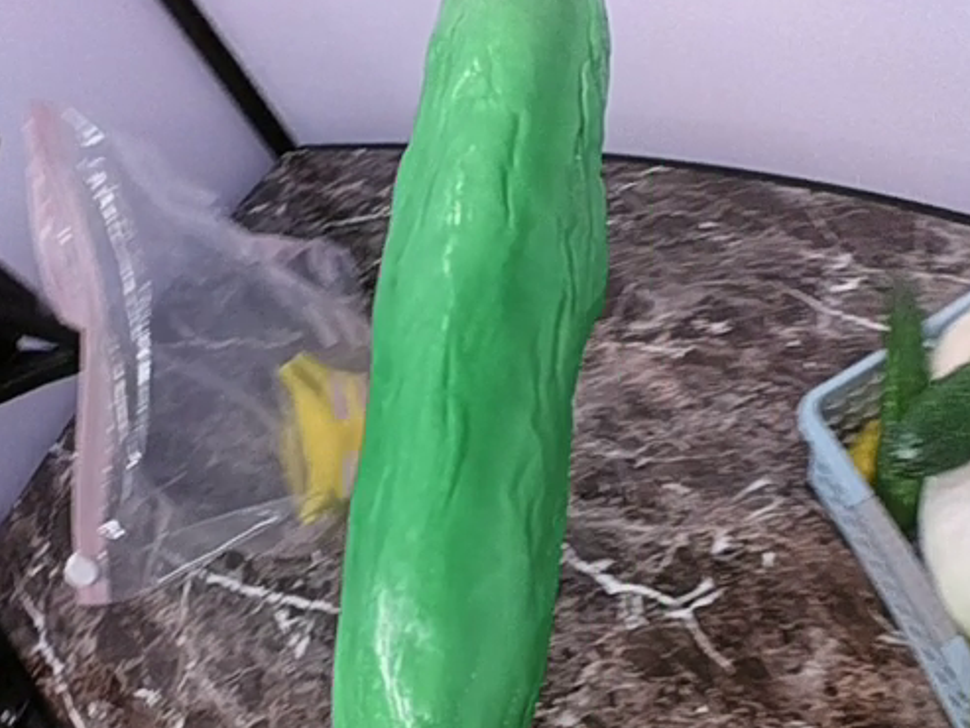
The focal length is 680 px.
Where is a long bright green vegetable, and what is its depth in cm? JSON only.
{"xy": [496, 256], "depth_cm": 8.0}
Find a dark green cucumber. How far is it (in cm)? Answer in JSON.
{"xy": [969, 414], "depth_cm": 22.9}
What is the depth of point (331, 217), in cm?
73.2
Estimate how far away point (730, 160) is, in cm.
53.4
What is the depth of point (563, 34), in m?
0.09
